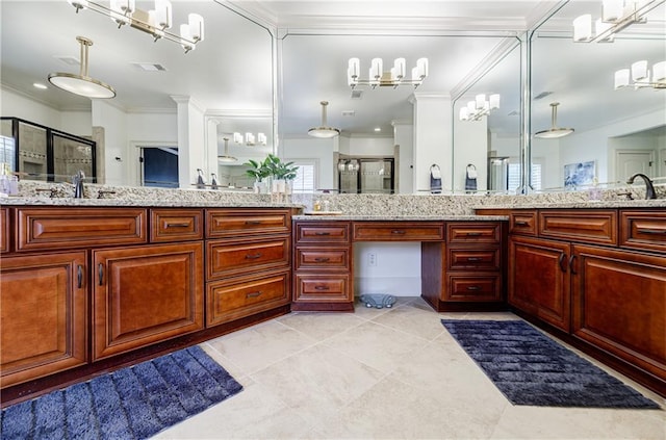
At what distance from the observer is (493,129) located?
2.74m

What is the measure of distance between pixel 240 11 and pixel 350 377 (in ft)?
9.46

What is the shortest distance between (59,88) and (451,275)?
2874 millimetres

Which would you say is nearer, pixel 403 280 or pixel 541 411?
pixel 541 411

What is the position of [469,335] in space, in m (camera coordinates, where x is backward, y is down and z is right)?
(-1.76, 0.76, 0.89)

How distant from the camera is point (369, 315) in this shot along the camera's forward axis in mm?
2113

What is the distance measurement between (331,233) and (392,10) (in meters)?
2.07

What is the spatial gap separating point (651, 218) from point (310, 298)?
1952mm

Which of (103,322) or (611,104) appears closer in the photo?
(103,322)

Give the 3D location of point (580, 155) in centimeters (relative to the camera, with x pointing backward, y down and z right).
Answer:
(-211, -50, 193)

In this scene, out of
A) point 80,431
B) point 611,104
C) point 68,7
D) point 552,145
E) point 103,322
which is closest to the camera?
point 80,431

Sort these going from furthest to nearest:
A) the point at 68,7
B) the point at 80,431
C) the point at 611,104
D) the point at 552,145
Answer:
the point at 552,145
the point at 611,104
the point at 68,7
the point at 80,431

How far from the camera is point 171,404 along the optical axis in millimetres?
1122

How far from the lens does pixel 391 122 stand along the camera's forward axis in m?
2.75

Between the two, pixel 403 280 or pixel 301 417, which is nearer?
pixel 301 417

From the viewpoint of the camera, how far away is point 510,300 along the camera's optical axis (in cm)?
212

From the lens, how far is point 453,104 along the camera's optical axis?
278 centimetres

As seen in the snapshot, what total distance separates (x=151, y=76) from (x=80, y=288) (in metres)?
1.60

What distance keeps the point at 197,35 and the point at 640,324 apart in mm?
3180

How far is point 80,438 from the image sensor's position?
3.11ft

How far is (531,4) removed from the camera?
2373mm

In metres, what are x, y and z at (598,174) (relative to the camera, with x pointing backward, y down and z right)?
(-1.97, -0.34, 1.95)

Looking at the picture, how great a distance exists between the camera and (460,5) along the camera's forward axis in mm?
2377
